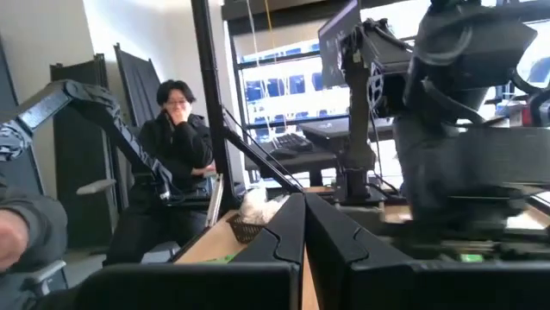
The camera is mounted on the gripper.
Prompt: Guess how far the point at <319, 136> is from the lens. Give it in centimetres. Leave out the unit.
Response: 115.6

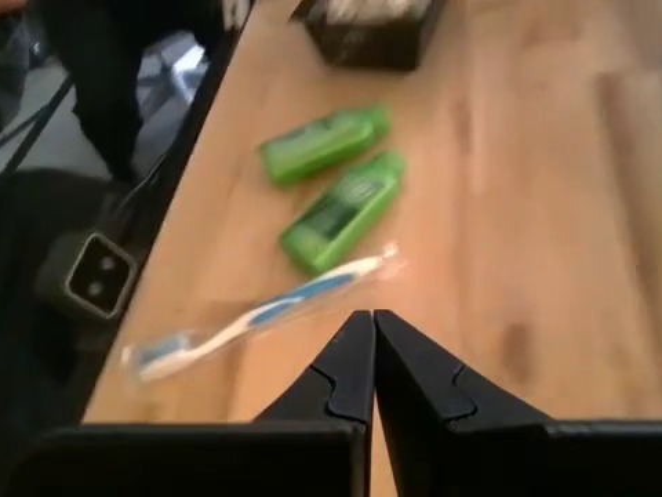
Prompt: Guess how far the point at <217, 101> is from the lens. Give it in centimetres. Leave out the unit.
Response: 41.0

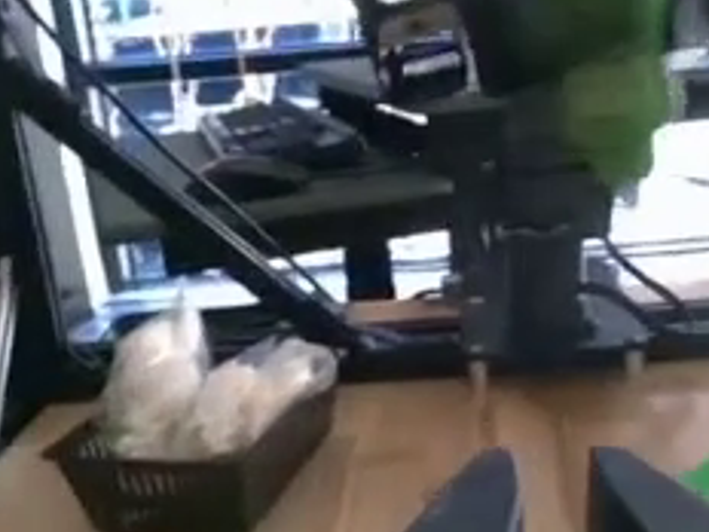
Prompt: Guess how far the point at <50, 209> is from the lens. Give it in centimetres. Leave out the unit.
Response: 71.2

